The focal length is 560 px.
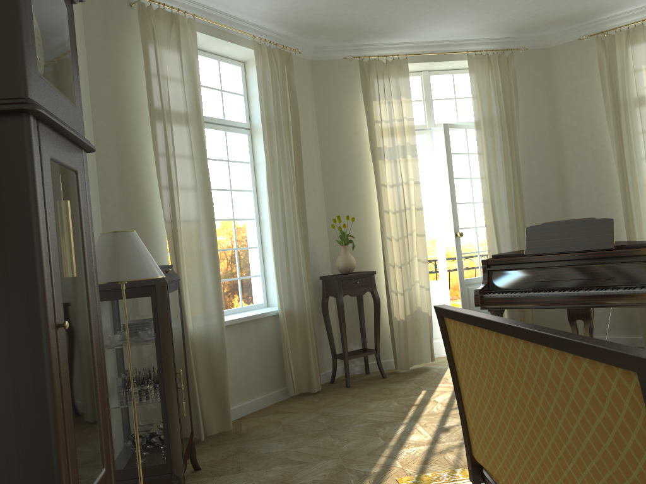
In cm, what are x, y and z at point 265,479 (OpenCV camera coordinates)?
(-35, 147, 347)

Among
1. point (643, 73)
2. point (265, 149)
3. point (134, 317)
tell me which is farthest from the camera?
point (643, 73)

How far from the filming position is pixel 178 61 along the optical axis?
14.7 ft

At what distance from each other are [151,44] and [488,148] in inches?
147

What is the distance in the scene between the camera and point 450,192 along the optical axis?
20.8 ft

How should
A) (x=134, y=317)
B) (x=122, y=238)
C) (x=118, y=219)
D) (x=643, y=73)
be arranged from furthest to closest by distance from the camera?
(x=643, y=73) → (x=118, y=219) → (x=134, y=317) → (x=122, y=238)

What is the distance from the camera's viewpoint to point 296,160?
5580 mm

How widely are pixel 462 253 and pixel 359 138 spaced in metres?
1.76

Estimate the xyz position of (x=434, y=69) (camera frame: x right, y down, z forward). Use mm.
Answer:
(1320, -2053, 6631)

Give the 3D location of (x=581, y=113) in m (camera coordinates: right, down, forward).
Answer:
(2.94, -1.46, 6.36)

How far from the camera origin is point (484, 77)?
627cm

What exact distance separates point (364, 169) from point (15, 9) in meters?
4.94

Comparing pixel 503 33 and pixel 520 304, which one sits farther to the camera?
pixel 503 33

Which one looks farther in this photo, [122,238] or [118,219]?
[118,219]

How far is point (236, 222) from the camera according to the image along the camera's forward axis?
5.51 metres

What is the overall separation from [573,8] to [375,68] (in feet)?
6.85

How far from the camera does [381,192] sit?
6.11m

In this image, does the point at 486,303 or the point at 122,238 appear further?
the point at 486,303

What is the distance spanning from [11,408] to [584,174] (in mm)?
6337

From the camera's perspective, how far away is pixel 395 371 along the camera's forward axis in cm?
607

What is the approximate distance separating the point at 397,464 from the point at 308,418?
4.28 ft

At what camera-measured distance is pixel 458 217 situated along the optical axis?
21.1 ft

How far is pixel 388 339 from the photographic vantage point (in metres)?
6.20
